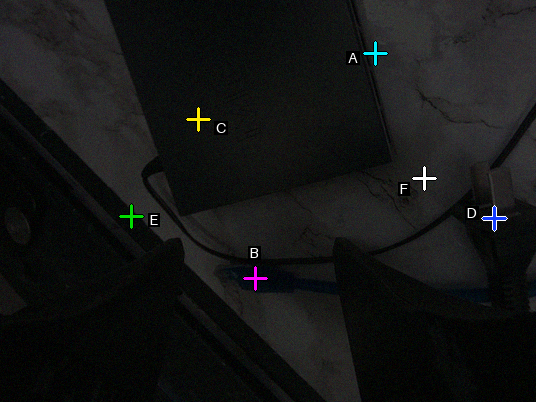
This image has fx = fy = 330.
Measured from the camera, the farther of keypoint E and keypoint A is keypoint E.
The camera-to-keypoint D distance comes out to 10.5 centimeters.
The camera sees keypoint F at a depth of 13.1 centimeters.
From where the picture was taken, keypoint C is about 14.0 centimeters away.
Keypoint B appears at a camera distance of 16.5 centimeters.
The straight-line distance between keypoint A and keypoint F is 5.3 centimeters.
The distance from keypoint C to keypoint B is 8.1 centimeters.
